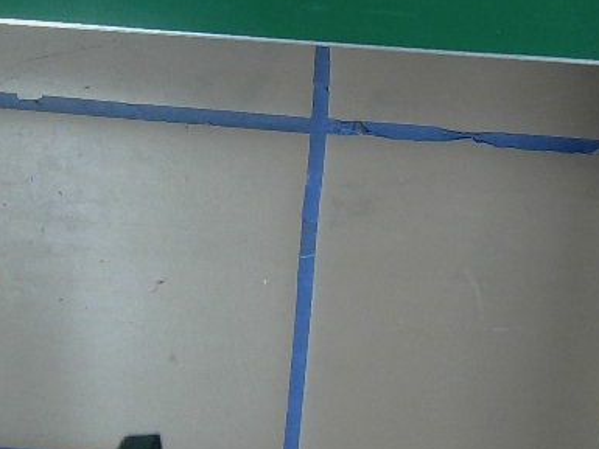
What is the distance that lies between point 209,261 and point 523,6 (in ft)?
0.809

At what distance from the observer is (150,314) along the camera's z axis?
482 millimetres

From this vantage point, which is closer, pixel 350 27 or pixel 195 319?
pixel 350 27

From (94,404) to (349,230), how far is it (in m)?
0.208

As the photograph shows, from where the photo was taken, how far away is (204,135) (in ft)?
1.501

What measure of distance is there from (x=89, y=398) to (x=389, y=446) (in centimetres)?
20.3

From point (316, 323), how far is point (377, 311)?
0.041 m

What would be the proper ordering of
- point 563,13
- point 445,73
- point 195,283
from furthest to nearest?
point 195,283 → point 445,73 → point 563,13

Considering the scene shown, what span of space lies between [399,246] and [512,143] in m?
0.097

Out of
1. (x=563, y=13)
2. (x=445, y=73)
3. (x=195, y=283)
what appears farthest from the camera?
(x=195, y=283)

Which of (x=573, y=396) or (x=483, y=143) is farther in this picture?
(x=573, y=396)

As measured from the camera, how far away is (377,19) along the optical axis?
0.369m

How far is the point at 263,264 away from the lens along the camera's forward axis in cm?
47.2

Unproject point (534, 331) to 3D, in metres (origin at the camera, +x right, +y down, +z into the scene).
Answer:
(0.153, 0.070, 0.472)

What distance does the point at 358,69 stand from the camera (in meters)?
0.445

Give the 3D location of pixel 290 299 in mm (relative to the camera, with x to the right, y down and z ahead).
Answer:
(-6, 49, 476)

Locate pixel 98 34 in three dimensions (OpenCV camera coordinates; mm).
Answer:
(-125, -118, 448)

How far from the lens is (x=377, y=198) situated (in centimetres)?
46.0

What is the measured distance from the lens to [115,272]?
18.81 inches

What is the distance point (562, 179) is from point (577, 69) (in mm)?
69

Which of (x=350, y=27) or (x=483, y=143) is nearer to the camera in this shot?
(x=350, y=27)

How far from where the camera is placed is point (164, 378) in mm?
490

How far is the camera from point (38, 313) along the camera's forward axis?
48.6 cm
